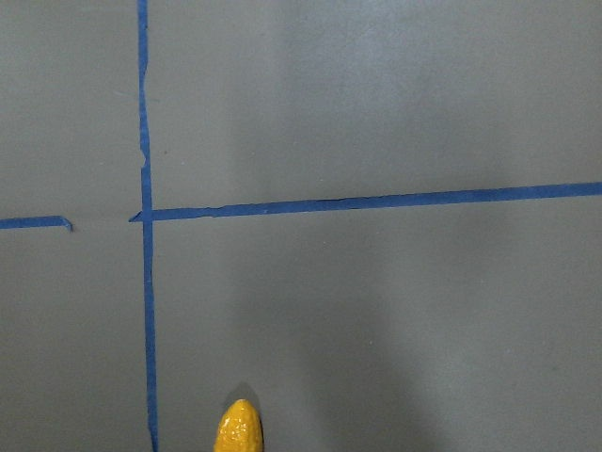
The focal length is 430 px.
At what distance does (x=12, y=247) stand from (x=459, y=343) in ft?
1.41

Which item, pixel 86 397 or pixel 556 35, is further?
pixel 86 397

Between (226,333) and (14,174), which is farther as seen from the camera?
(14,174)

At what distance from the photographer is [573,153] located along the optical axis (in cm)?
34.3

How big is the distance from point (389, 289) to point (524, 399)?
5.31 inches

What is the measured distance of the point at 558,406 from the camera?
340 mm

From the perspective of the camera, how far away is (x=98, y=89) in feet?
1.37

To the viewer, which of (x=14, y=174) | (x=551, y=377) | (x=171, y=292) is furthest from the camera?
(x=14, y=174)

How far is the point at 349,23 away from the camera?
1.235 feet

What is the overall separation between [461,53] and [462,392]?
0.911 feet

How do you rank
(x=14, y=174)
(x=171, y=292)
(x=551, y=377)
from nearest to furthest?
1. (x=551, y=377)
2. (x=171, y=292)
3. (x=14, y=174)

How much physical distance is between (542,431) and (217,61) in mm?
414

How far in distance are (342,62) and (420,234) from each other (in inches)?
6.39

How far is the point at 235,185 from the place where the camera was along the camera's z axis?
391mm

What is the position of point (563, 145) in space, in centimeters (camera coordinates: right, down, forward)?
(20.7, -6.3, 34.4)

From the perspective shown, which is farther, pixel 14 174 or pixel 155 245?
pixel 14 174

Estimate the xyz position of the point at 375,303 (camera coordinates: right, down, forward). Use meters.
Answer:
(0.062, 0.067, 0.367)

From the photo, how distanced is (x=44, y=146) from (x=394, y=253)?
351 millimetres

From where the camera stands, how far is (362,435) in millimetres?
366

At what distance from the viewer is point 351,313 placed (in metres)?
0.37

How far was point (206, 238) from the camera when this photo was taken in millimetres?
395

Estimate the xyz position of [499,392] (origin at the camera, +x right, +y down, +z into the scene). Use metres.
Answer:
(0.158, 0.134, 0.348)

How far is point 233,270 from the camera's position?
39.0 cm
